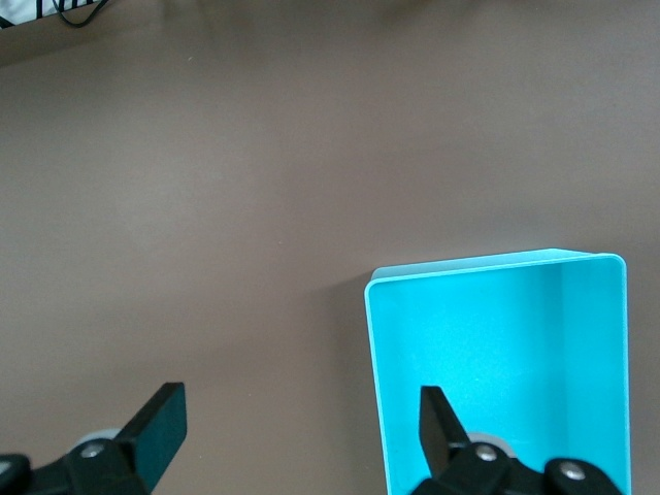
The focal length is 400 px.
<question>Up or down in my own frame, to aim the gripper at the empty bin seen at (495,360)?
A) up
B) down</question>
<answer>B</answer>
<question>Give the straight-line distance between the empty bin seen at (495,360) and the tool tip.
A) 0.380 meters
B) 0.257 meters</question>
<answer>A</answer>
